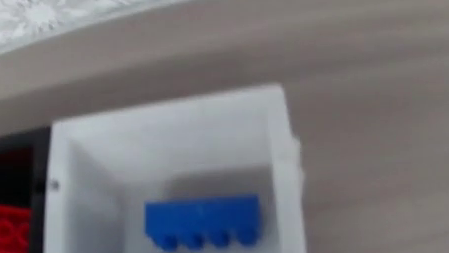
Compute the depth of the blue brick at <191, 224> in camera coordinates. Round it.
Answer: 9 in.
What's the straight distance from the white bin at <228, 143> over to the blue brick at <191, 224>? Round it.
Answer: 2 in.
